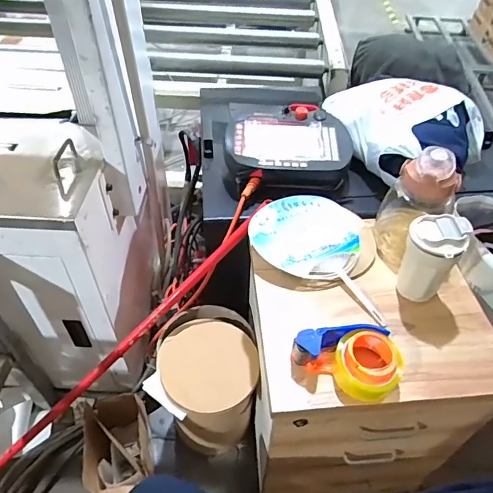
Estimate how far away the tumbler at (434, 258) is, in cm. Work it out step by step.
Opposite edges: (444, 214), (422, 302)
Actual size ≈ 15.3 cm
Size in the image = sqrt((444 - 422)^2 + (302 - 214)^2) = 91 px
Focal length ≈ 420 px
Depth = focal length * actual size / size in the image = 420 * 15.3 / 91 = 70.6 cm
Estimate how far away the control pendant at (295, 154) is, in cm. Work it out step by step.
Opposite edges: (224, 143), (353, 151)
Actual size ≈ 29.0 cm
Size in the image = sqrt((353 - 224)^2 + (151 - 143)^2) = 129 px
Depth = focal length * actual size / size in the image = 420 * 29.0 / 129 = 94.4 cm
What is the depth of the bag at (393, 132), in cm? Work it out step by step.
Opposite edges: (321, 107), (477, 107)
Actual size ≈ 35.7 cm
Size in the image = 477 - 321 = 156 px
Depth = focal length * actual size / size in the image = 420 * 35.7 / 156 = 96.1 cm
